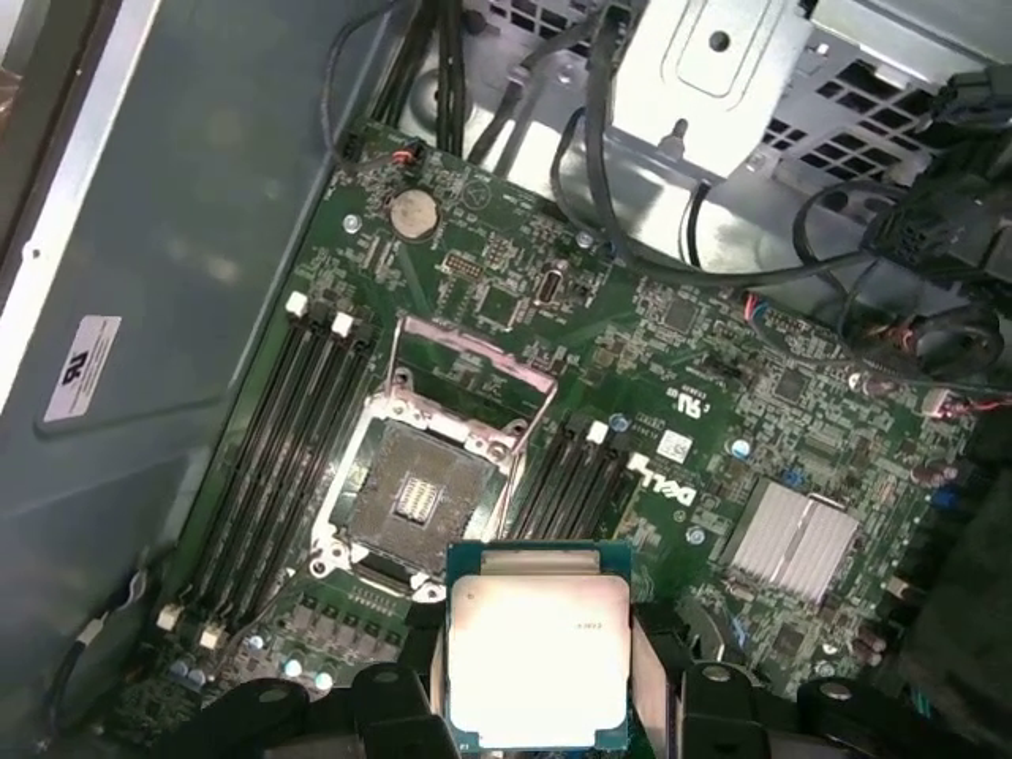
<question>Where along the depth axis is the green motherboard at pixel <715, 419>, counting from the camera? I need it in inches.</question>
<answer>11 in</answer>
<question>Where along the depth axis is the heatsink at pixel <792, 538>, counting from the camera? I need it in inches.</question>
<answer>11 in</answer>
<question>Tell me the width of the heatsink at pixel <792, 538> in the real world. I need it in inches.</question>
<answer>2 in</answer>
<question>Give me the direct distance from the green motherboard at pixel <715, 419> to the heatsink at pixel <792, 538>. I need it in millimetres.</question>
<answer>61 mm</answer>
